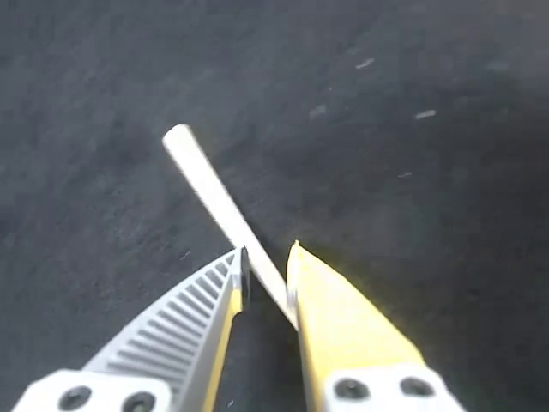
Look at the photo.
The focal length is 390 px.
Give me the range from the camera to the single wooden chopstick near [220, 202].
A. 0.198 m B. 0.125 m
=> B
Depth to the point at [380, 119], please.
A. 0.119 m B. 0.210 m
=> A
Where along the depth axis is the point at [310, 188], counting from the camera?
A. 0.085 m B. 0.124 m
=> B
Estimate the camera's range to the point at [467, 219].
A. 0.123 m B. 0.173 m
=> A
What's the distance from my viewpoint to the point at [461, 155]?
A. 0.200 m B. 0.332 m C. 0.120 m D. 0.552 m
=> C
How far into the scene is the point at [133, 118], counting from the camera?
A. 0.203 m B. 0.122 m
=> B
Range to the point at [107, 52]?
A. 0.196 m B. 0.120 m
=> B
